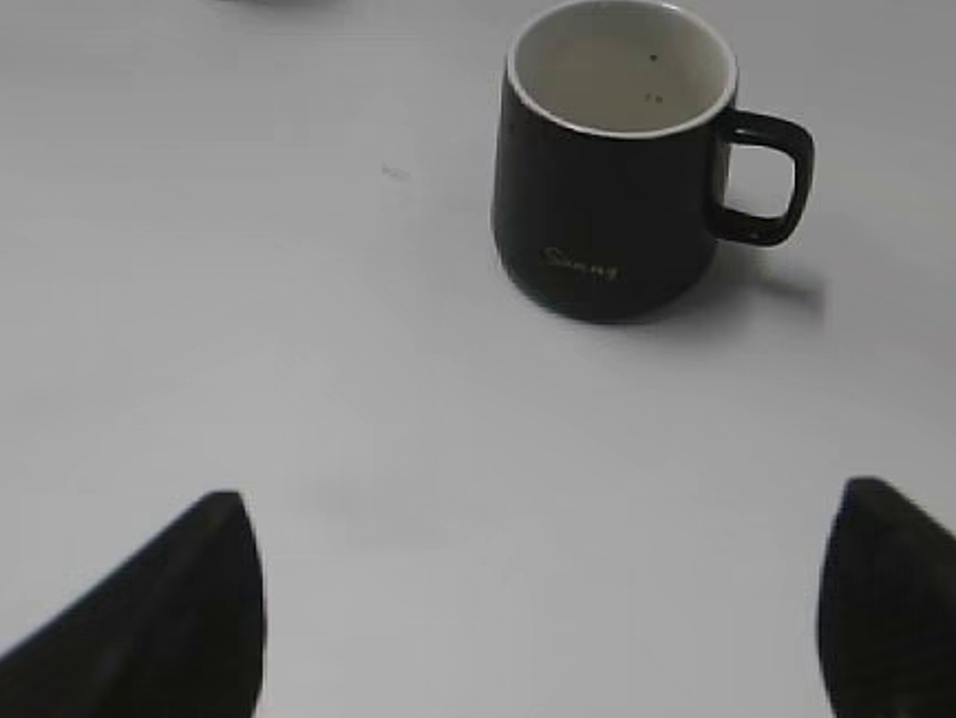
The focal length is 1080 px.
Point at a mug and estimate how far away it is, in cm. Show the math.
Position in the image: (568, 228)
Endpoints: (643, 311), (667, 5)
Apparent size = √((667 - 643)² + (311 - 5)²) = 307 px
Physical size ≈ 11.0 cm
Depth = focal length · physical size / apparent size = 1080 · 11.0 / 307 = 38.7 cm
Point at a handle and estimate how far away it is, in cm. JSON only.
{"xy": [745, 129], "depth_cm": 36.7}
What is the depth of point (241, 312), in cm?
39.9
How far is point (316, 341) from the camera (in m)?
0.392
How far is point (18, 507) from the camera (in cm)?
34.6
